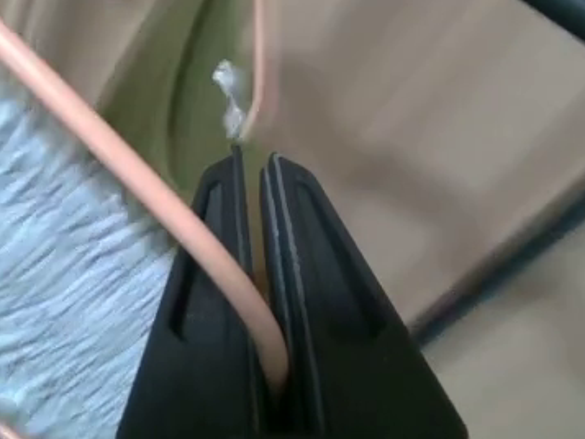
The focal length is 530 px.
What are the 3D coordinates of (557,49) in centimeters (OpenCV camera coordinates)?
(20.6, -13.3, 44.5)

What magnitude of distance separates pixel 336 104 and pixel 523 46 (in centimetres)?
16.5

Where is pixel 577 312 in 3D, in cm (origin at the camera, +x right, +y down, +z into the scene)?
(27.1, 8.8, 56.0)

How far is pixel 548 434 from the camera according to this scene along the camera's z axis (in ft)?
2.151

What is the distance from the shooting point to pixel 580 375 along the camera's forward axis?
23.54 inches

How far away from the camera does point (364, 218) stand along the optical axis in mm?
591

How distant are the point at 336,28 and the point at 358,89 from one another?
60mm

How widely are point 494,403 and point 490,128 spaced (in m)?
0.337

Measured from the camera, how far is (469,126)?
50.0 centimetres

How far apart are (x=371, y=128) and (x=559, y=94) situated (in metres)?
0.158

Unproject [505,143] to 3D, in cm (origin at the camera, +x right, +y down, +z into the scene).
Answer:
(18.4, -6.7, 49.5)

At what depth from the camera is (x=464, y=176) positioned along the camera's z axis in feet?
1.719

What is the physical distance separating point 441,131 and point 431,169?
1.54 inches

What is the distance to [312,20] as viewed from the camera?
49.6 cm

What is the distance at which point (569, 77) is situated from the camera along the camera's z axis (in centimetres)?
45.1

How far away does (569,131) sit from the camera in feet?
1.549

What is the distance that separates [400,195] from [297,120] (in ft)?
0.424

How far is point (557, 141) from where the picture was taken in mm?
480
